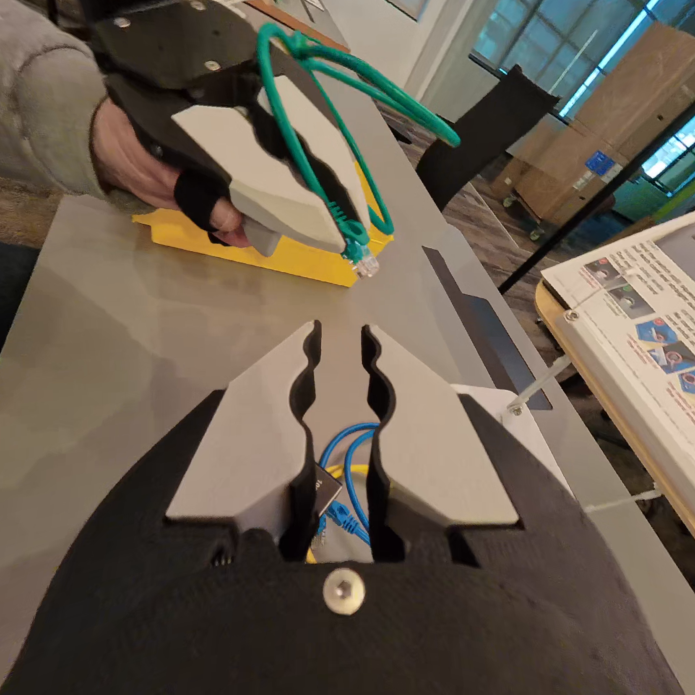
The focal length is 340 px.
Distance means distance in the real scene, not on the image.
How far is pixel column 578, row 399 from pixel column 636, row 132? 2.54 metres.
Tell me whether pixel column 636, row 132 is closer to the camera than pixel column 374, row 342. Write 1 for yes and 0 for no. 0
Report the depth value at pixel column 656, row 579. 0.43 metres.
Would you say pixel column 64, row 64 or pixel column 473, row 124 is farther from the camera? Pixel column 473, row 124.
